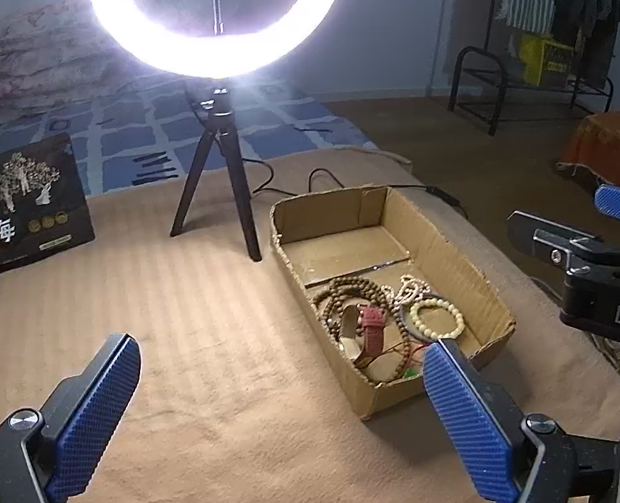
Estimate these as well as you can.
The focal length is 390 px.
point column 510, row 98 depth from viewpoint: 83 inches
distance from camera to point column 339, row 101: 75 inches
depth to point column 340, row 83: 73 inches
